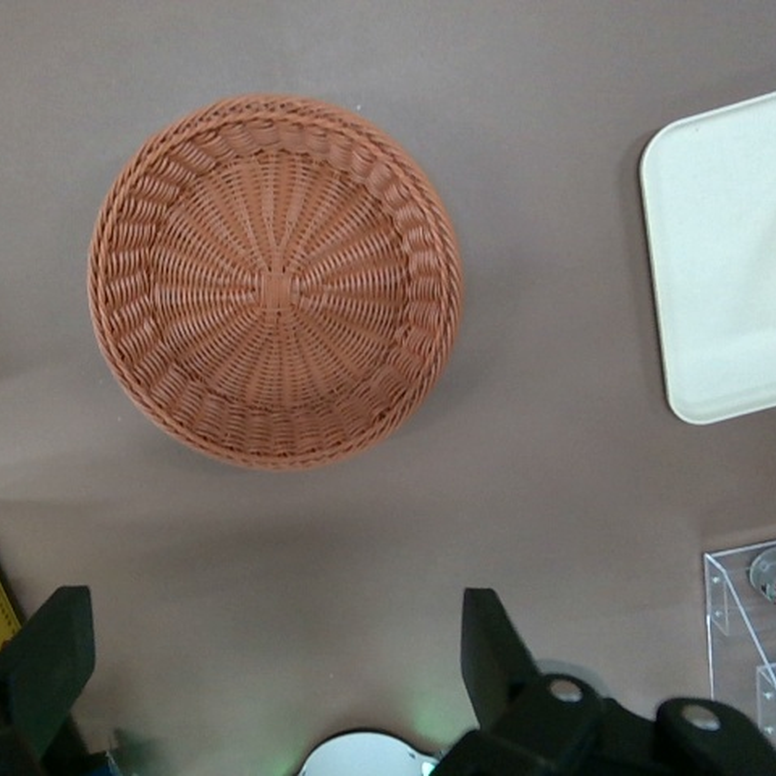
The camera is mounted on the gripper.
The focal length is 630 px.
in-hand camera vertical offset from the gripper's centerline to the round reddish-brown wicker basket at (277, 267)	up 98 mm
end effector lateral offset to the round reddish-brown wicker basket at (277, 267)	left 29 mm
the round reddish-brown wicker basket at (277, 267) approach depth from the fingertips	384 mm
